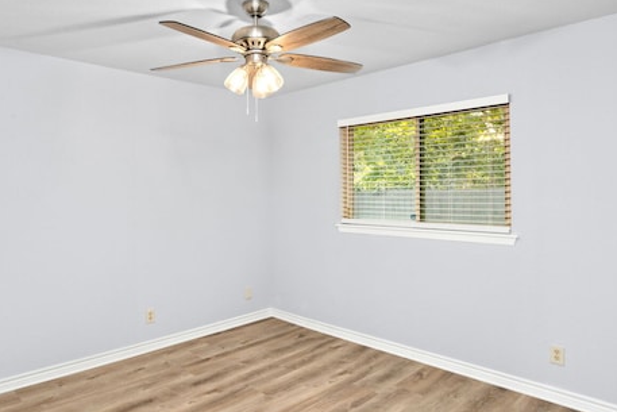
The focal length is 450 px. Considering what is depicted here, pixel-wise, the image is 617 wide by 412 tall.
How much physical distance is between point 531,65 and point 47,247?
355cm

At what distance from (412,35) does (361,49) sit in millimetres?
382

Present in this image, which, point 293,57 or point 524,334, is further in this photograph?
point 524,334

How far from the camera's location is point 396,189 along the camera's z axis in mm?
3808

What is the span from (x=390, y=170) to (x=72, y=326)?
281 cm

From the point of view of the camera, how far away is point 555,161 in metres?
2.91

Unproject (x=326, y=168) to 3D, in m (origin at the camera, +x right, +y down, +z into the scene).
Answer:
(0.16, -0.36, 4.23)

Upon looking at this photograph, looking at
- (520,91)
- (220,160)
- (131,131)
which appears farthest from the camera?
(220,160)

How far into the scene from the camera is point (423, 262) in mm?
3567

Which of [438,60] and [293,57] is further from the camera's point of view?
[438,60]

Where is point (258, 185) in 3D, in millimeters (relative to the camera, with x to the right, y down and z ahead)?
(-525, -213, 4588)

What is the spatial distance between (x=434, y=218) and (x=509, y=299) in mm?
791

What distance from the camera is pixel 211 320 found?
4.18m

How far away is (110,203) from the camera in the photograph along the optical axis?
3.46m

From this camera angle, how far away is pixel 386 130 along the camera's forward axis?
3838 millimetres

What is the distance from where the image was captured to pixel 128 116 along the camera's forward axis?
357cm

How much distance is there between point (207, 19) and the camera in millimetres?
2541

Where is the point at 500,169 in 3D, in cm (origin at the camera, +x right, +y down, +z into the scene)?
(133, -26, 322)

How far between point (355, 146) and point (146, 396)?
262cm

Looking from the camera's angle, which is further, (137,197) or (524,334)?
(137,197)

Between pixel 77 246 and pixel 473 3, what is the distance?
311cm

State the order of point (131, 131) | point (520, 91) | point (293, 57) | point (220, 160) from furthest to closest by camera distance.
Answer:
point (220, 160), point (131, 131), point (520, 91), point (293, 57)

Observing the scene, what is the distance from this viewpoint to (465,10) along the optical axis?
2.54 meters
